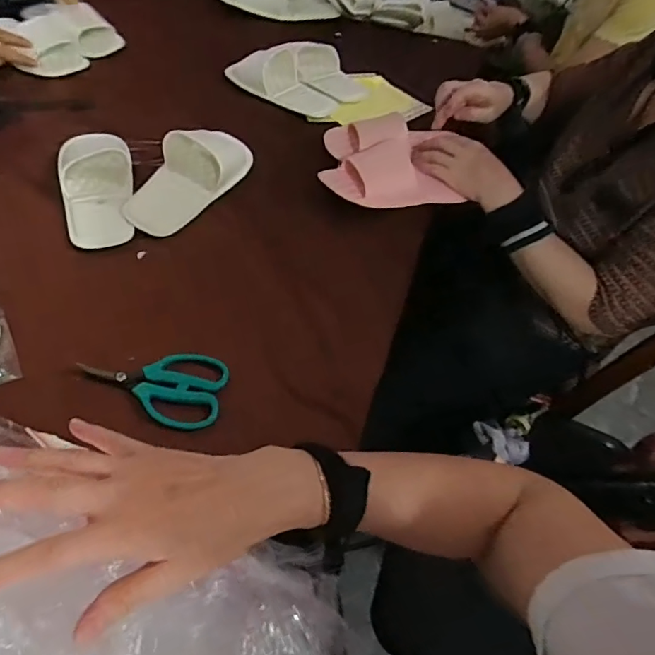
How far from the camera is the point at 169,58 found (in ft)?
2.96

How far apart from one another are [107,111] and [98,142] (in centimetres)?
12.5

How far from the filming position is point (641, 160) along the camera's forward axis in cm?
74.5

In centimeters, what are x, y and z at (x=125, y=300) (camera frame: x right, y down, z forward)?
(-22.7, -2.9, 53.6)

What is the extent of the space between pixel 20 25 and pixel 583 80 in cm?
97.4

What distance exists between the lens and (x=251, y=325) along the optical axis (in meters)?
0.54

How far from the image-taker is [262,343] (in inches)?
20.74

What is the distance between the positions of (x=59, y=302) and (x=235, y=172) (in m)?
0.30

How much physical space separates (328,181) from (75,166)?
0.35m

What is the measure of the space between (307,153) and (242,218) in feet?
0.57

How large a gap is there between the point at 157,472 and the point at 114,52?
2.961 feet

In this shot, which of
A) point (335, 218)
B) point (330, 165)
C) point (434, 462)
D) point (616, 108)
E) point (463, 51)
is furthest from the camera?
point (463, 51)

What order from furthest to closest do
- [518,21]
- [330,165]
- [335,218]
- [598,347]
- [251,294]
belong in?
1. [518,21]
2. [598,347]
3. [330,165]
4. [335,218]
5. [251,294]

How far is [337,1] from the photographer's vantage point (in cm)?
108.5

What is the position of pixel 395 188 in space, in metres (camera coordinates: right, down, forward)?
(0.086, -0.188, 0.698)

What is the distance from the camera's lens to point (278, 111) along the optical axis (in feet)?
2.75

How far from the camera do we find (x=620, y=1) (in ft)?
3.74

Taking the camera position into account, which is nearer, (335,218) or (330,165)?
(335,218)

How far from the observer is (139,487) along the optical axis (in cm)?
28.5

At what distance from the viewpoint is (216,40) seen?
0.96 meters

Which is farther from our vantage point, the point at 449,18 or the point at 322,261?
the point at 449,18

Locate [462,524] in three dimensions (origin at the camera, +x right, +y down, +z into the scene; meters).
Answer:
(0.090, 0.136, 0.358)

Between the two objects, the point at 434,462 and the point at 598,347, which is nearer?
the point at 434,462
